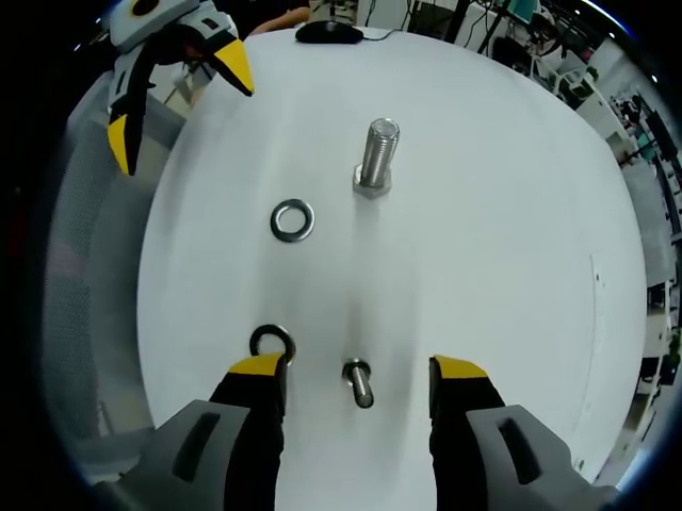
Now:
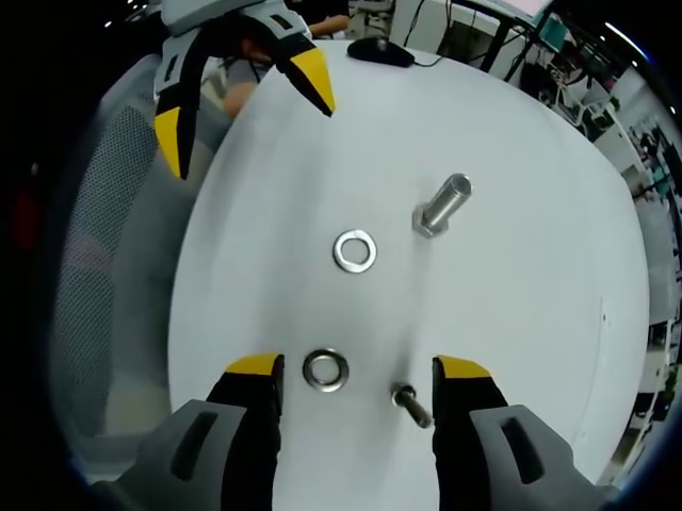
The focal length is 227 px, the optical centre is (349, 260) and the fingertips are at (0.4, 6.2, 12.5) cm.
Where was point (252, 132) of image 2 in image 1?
[203, 126]
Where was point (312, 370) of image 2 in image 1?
[259, 349]
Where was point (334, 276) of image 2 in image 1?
[274, 247]
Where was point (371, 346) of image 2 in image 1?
[317, 319]
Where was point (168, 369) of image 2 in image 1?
[141, 365]
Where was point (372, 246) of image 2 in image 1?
[310, 212]
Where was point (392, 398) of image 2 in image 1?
[344, 376]
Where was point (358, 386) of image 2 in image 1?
[308, 364]
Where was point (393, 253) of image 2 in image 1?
[333, 218]
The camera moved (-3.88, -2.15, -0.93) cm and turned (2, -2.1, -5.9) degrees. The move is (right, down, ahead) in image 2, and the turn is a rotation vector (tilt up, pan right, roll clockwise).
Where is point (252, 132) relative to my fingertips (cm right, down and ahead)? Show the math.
Same point in image 1: (203, 126)
Lens distortion: too large to triangulate
Depth by eye: about 21.4 cm
Right of the camera: about -11.2 cm
Down from the camera: about -14.8 cm
From the fingertips = (right, down, depth) - fingertips = (-11.2, -14.8, 21.4) - (0.4, 6.2, 12.5) = (-11.6, -21.0, 8.9) cm
Would closing now pinch that exact spot? no
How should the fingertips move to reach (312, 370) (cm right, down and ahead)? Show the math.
Same point in image 1: (259, 349)
Lens distortion: too large to triangulate
Depth by eye: about 16.0 cm
Right of the camera: about -2.8 cm
Down from the camera: about 8.6 cm
From the fingertips = (right, down, depth) - fingertips = (-2.8, 8.6, 16.0) - (0.4, 6.2, 12.5) = (-3.2, 2.4, 3.5) cm
Would closing now pinch that exact spot? no
